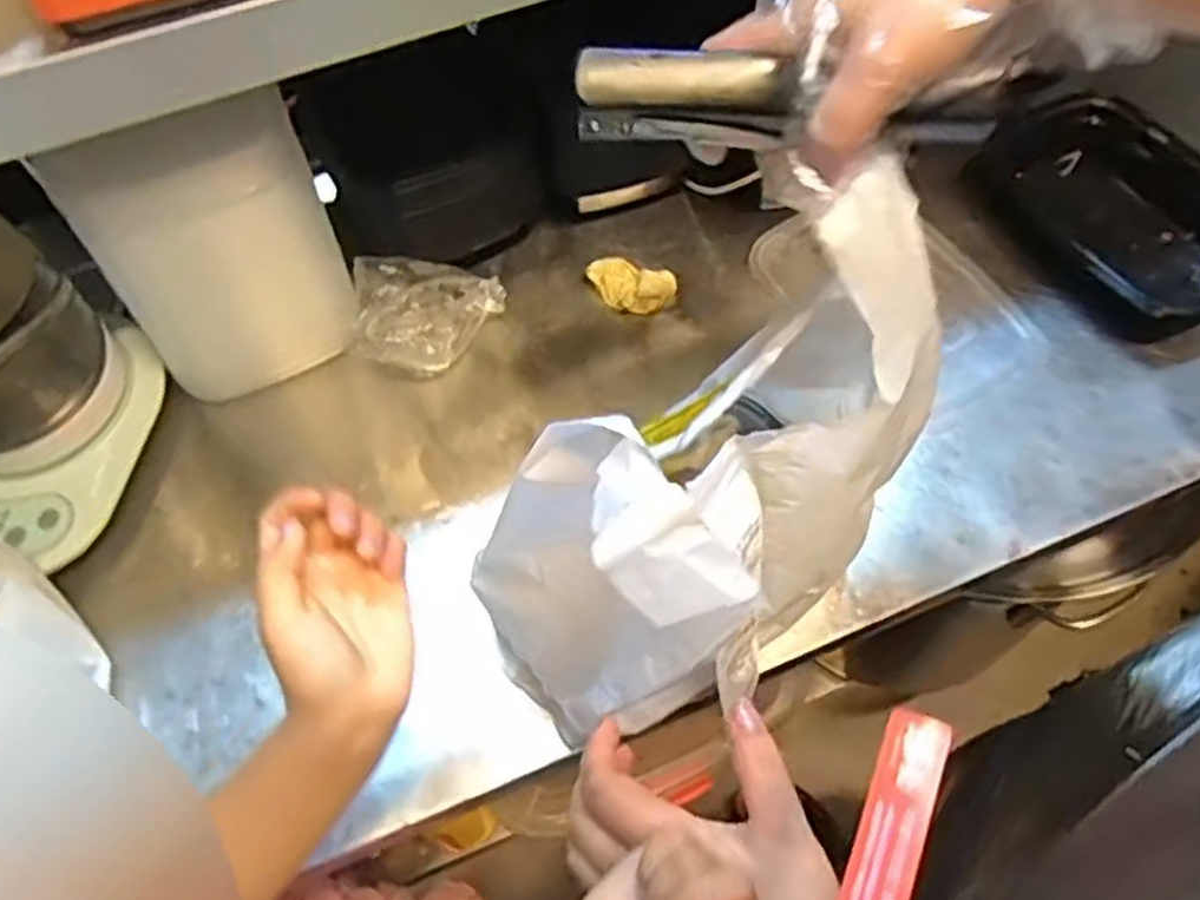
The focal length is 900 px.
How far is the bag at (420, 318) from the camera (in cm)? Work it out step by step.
Opposite edges: (357, 309), (505, 309)
Physical span ≈ 10.7 cm
Span in the image = 505 - 357 = 148 px
Distance = focal length × physical span / span in the image = 900 × 10.7 / 148 = 65.1 cm
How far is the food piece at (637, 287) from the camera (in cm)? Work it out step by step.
Opposite edges: (583, 273), (677, 298)
Physical span ≈ 7.3 cm
Span in the image = √((677 - 583)² + (298 - 273)²) = 97 px
Distance = focal length × physical span / span in the image = 900 × 7.3 / 97 = 67.7 cm
